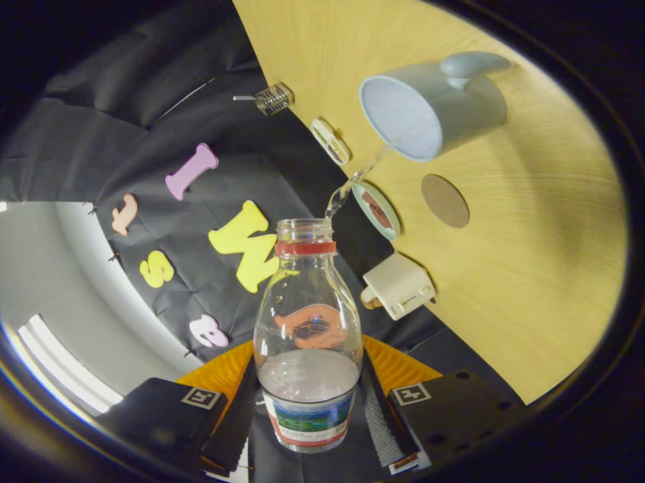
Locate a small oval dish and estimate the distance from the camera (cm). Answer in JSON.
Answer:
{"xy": [331, 142], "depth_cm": 51.4}

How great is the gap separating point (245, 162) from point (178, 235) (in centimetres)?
49.7

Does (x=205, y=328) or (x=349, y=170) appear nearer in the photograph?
(x=349, y=170)

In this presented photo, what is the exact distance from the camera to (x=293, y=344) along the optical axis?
0.09m

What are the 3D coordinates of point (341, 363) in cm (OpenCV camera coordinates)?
(1.0, 6.7, 9.0)

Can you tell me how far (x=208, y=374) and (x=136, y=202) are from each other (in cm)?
122.4

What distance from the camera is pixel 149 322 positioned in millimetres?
1089

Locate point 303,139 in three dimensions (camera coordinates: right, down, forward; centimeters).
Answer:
(-6.4, -43.4, 73.5)

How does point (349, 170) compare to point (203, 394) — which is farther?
point (349, 170)

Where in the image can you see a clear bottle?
[307,322]

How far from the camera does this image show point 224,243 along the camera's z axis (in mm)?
859

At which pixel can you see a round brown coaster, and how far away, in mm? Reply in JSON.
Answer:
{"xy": [445, 201], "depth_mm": 275}

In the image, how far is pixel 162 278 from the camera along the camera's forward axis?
93.6cm

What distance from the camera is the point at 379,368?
3.50 inches

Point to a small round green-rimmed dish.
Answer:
(376, 211)

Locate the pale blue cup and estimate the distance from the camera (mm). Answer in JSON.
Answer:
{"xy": [431, 107], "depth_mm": 81}

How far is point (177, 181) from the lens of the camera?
798 mm

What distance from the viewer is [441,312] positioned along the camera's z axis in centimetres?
65.8

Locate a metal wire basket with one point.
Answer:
(273, 98)

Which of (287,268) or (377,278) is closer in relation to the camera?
(287,268)

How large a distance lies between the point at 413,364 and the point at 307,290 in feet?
0.24

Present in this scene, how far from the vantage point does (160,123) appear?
71.5 cm

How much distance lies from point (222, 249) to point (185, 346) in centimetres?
88.0
